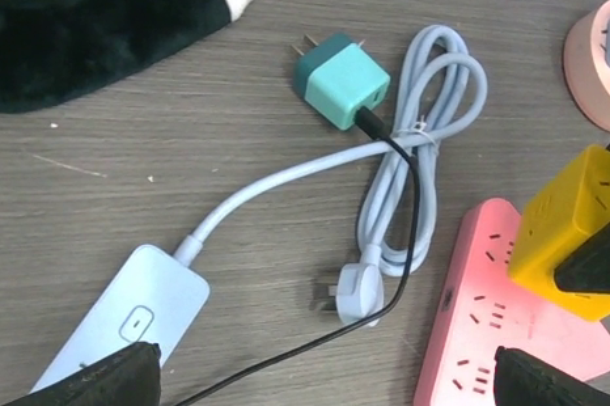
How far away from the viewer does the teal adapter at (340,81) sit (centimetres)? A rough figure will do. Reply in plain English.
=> The teal adapter at (340,81) has a depth from the camera of 33 centimetres.
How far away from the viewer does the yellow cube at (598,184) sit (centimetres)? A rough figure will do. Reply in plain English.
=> The yellow cube at (598,184) has a depth from the camera of 27 centimetres.
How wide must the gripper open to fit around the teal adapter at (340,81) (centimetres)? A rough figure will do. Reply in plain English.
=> Side to side, the width of the teal adapter at (340,81) is about 5 centimetres.
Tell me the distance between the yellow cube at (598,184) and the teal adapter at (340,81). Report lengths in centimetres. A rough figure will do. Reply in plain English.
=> The real-world distance between the yellow cube at (598,184) and the teal adapter at (340,81) is approximately 15 centimetres.
